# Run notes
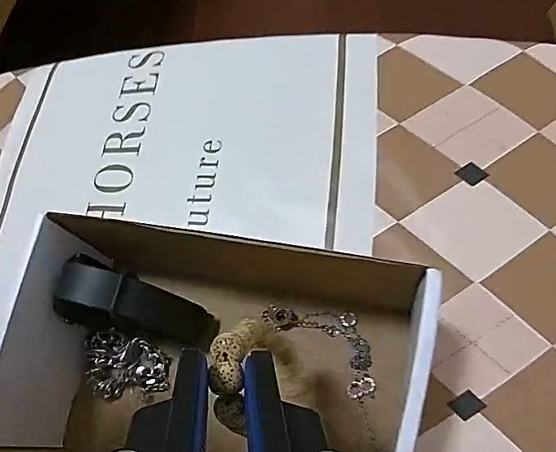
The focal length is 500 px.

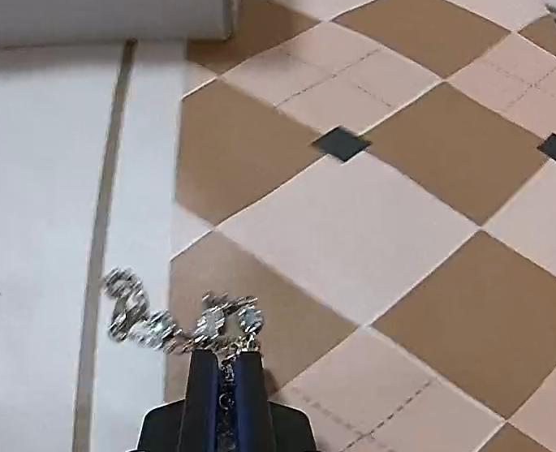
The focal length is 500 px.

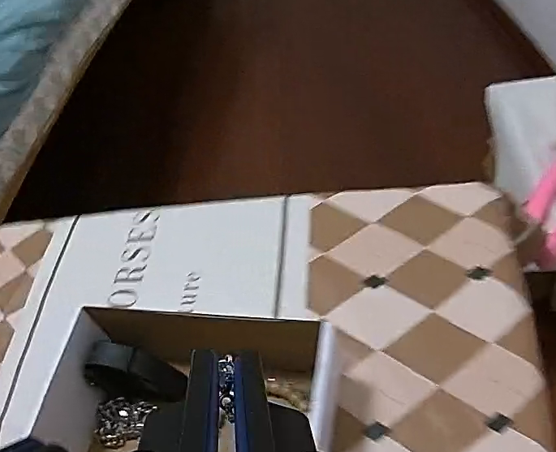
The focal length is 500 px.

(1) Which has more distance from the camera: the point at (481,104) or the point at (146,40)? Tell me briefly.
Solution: The point at (146,40), I'd say.
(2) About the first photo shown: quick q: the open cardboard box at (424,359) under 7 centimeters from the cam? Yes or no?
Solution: No
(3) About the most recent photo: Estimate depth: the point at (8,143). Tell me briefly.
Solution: Approximately 68.2 centimeters.
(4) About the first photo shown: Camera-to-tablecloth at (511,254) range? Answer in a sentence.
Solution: That's 23.7 centimeters.
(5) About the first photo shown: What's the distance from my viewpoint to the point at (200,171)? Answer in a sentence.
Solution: That's 29.1 centimeters.
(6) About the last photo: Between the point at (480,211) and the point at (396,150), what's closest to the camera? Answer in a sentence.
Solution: The point at (480,211) is closer.
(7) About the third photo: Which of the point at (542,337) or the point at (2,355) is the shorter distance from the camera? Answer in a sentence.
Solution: The closer one is the point at (2,355).
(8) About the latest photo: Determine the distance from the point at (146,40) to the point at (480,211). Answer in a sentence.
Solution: I'd say 173.8 centimeters.
